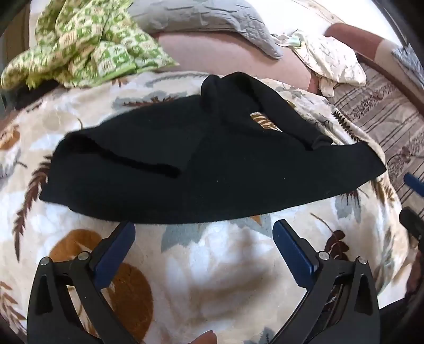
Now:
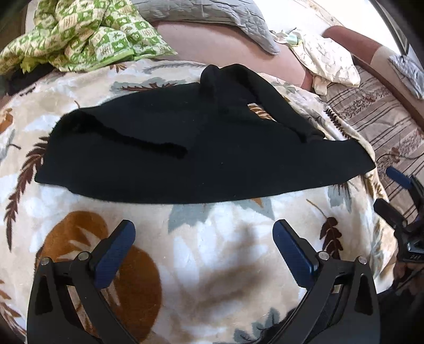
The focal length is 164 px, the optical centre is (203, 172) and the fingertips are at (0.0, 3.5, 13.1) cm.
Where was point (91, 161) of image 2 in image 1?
[91, 181]
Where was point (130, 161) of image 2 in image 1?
[127, 182]
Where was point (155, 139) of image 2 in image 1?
[149, 159]
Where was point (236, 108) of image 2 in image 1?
[238, 119]
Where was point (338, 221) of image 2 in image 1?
[345, 233]
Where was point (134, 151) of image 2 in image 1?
[130, 172]
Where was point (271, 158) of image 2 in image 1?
[272, 171]
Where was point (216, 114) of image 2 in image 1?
[217, 128]
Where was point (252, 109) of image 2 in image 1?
[255, 118]
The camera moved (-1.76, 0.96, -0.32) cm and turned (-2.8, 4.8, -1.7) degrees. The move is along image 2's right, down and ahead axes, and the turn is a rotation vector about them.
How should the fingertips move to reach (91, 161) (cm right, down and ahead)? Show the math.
In image 1: (91, 181)
Lens distortion: too large to triangulate
Depth by eye ~ 13.0 cm
Right of the camera ~ -10.7 cm
Down from the camera ~ -1.1 cm
From the fingertips = (right, down, depth) - fingertips = (-10.7, -1.1, 13.0) - (0.0, 3.5, 13.1) = (-10.7, -4.6, -0.1) cm
Between the fingers? no
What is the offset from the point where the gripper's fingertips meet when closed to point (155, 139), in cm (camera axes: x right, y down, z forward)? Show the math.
In image 1: (149, 159)
Lens distortion: small
With the camera's turn undone = (149, 159) rotated by (2.8, -4.8, 1.7) degrees = (134, 148)
Shift in x = 134 - 155 = -21 px
Pixels from centre = 134 - 203 = -69 px
Depth = (focal length * move right - pixels from centre * move ahead) / shift = (164 * (-1.76) - (-69) * (-0.32)) / (-21) = (-288.64 - 22.08) / (-21) = -310.72 / (-21) = 14.8 cm
Right of the camera ~ -4.6 cm
Down from the camera ~ -3.2 cm
From the fingertips = (right, down, depth) - fingertips = (-4.6, -3.2, 14.8) - (0.0, 3.5, 13.1) = (-4.6, -6.7, 1.7) cm
Between the fingers? no
